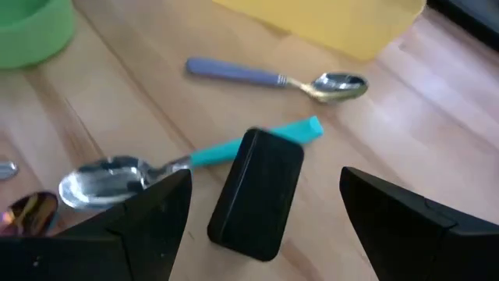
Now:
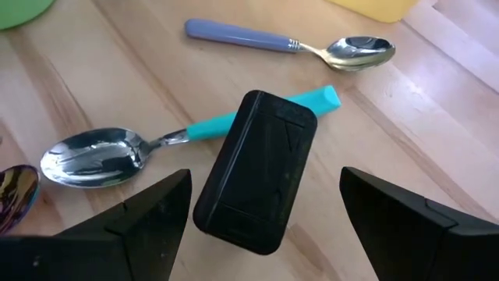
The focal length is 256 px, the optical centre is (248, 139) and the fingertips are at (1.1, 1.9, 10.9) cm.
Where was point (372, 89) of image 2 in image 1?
[350, 118]
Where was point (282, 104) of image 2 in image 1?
[276, 140]
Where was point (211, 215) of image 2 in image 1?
[222, 230]
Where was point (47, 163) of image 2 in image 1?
[67, 189]
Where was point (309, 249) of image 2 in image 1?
[300, 262]
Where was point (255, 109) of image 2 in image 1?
[254, 144]
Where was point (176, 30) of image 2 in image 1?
[178, 67]
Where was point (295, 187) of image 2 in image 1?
[288, 206]
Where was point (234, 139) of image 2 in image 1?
[239, 168]
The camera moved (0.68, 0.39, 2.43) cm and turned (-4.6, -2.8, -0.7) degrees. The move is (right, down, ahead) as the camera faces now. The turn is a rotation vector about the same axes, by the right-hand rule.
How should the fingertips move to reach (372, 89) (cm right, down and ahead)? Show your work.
Match in image 1: (350, 118)
Lens distortion: small
Without the rotation = (350, 118) rotated by (4.6, 2.8, 0.7) degrees = (366, 98)
Shift in y = 98 - 89 = 9 px, too small to triangulate
Depth ~ 20.6 cm
Right of the camera = (x - centre x) * depth / focal length = (372 - 248) * 20.6 / 256 = 10.0 cm
Down from the camera = (y - centre y) * depth / focal length = (89 - 139) * 20.6 / 256 = -4.0 cm
From the fingertips = (right, down, depth) - fingertips = (10.0, -4.0, 20.6) - (1.1, 1.9, 10.9) = (8.9, -5.9, 9.7) cm
Between the fingers? no
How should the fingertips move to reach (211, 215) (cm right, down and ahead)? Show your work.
Match in image 1: (222, 230)
Lens distortion: small
Without the rotation = (222, 230) rotated by (4.6, 2.8, 0.7) degrees = (234, 207)
Shift in x = 234 - 211 = 23 px
Pixels from centre = 234 - 248 = -14 px
Depth = (focal length * move right - pixels from centre * move ahead) / shift = (256 * 0.68 - (-14) * 2.43) / 23 = (174.08 - (-34.02)) / 23 = 208.1 / 23 = 9.0 cm
Right of the camera = (x - centre x) * depth / focal length = (211 - 248) * 9.0 / 256 = -1.3 cm
Down from the camera = (y - centre y) * depth / focal length = (215 - 139) * 9.0 / 256 = 2.7 cm
From the fingertips = (right, down, depth) - fingertips = (-1.3, 2.7, 9.0) - (1.1, 1.9, 10.9) = (-2.4, 0.8, -1.9) cm
Between the fingers? maybe
